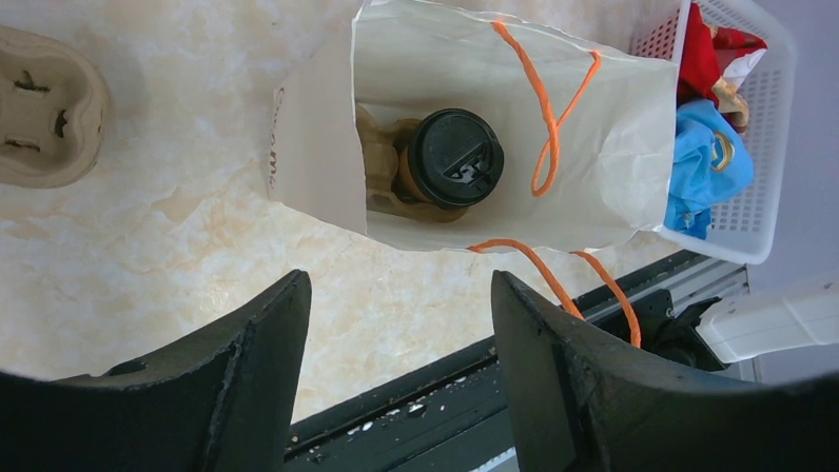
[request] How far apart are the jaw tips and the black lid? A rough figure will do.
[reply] 26 centimetres
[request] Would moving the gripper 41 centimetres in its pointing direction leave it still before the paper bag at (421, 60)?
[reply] no
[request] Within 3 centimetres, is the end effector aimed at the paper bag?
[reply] no
